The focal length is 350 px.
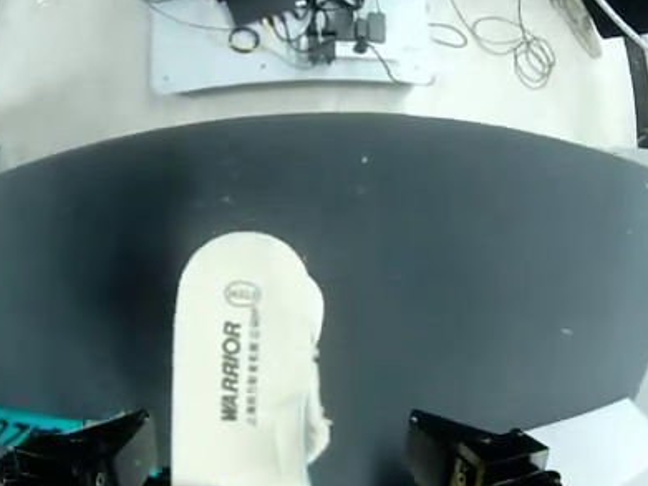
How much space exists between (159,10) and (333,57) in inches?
21.04

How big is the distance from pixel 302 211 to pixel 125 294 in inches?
7.77

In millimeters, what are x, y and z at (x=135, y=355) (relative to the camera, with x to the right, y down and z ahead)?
(-205, 119, 328)

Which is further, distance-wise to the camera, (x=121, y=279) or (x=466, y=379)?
(x=466, y=379)

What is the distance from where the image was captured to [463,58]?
0.960 metres

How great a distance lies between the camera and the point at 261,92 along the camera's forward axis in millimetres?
958

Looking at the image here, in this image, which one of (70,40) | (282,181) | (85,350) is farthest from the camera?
(70,40)

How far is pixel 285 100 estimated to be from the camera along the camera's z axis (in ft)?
3.176

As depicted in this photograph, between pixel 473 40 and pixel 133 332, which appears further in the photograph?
pixel 473 40

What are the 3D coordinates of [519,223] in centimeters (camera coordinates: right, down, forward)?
(19.4, -2.6, 30.9)

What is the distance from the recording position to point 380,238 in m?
0.309

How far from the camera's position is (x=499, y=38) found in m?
0.944

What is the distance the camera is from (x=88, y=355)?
1.074 feet

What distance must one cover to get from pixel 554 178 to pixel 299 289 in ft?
0.986

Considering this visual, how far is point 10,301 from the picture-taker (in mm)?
309

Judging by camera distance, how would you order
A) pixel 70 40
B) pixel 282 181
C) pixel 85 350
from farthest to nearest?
pixel 70 40 → pixel 85 350 → pixel 282 181

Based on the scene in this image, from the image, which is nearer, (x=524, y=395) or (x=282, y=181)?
(x=282, y=181)

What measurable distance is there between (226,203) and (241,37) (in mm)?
773

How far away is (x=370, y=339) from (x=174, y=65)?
36.30 inches

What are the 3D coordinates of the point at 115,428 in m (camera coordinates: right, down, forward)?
(-0.055, 0.048, 0.071)

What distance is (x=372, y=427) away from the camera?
35.7 centimetres

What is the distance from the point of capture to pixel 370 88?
972mm

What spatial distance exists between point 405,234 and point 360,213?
1.76 inches
